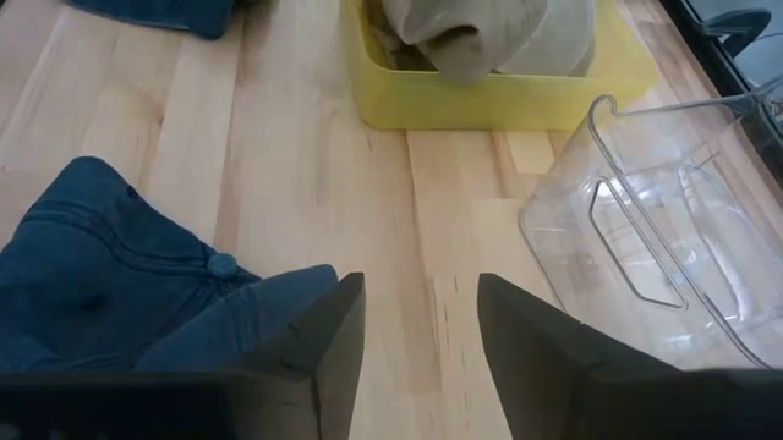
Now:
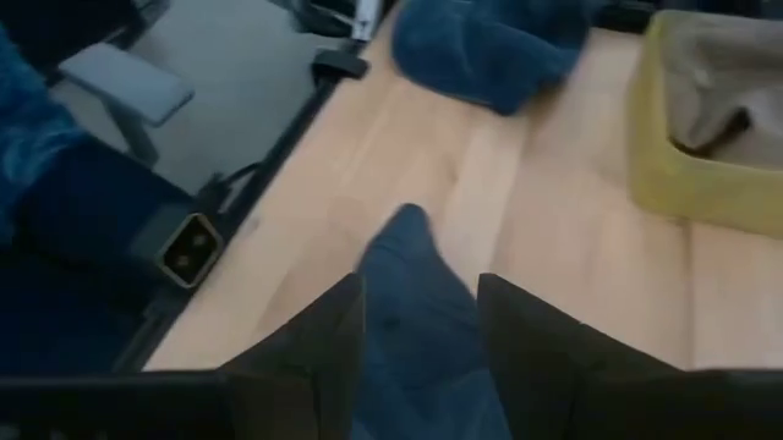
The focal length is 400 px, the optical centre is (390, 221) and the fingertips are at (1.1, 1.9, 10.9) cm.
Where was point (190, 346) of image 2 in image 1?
out of view
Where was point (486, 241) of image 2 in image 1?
[209, 183]
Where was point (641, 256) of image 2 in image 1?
[370, 170]
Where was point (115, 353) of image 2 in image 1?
out of view
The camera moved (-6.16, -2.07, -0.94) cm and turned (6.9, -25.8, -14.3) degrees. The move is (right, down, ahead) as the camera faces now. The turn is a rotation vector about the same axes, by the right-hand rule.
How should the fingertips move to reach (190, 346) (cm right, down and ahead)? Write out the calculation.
In image 1: out of view, so can't triangulate
Depth: about 26.7 cm
Right of the camera: about -13.5 cm
Down from the camera: about 8.4 cm
Offset = (right, down, depth) - fingertips = (-13.5, 8.4, 26.7) - (1.1, 1.9, 10.9) = (-14.6, 6.5, 15.8) cm
Between the fingers? no
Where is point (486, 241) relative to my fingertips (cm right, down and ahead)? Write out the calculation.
In image 1: (209, 183)
Lens distortion: small
Without the rotation = (209, 183) rotated by (-6.9, 25.8, 14.3) degrees = (407, 215)
Shift in x = 407 - 486 = -79 px
Pixels from centre = 407 - 390 = 17 px
Depth = (focal length * move right - pixels from centre * move ahead) / shift = (400 * (-6.16) - 17 * (-0.94)) / (-79) = (-2464 - (-15.98)) / (-79) = -2448.02 / (-79) = 31.0 cm
Right of the camera = (x - centre x) * depth / focal length = (486 - 390) * 31.0 / 400 = 7.4 cm
Down from the camera = (y - centre y) * depth / focal length = (241 - 221) * 31.0 / 400 = 1.6 cm
Offset = (right, down, depth) - fingertips = (7.4, 1.6, 31.0) - (1.1, 1.9, 10.9) = (6.3, -0.3, 20.1) cm
Between the fingers? no
